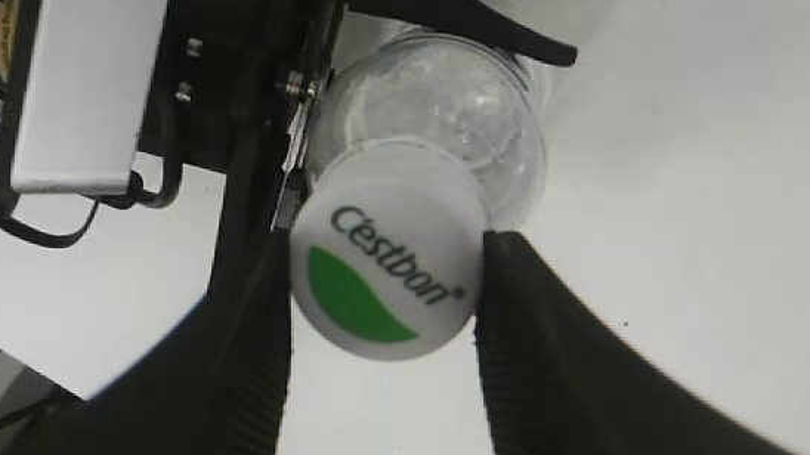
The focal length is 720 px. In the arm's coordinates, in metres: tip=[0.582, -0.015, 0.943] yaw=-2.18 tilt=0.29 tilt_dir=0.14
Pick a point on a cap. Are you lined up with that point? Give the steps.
Cap: pixel (388, 268)
Going straight down, the gripper lands at: (388, 287)
Gap right in the picture ≈ 0.001 m
Gap up in the picture ≈ 0.007 m
Picture right, in the arm's axes = (cos(yaw), sin(yaw)) = (cos(-2.18), sin(-2.18)) = (-0.572, -0.820)
Picture up, in the arm's axes = (-sin(yaw), cos(yaw)) = (0.820, -0.572)
Move = gap right · picture right + gap up · picture up = 0.001 · (-0.572, -0.820) + 0.007 · (0.820, -0.572) = (0.005, -0.005) m
Target = tip + move = (0.582, -0.015) + (0.005, -0.005) = (0.587, -0.020) m
Distance to move = √(0.005² + (-0.005)²) = 0.007 m
Lined up (within 0.02 m)? 0.007 < 0.02, so yes
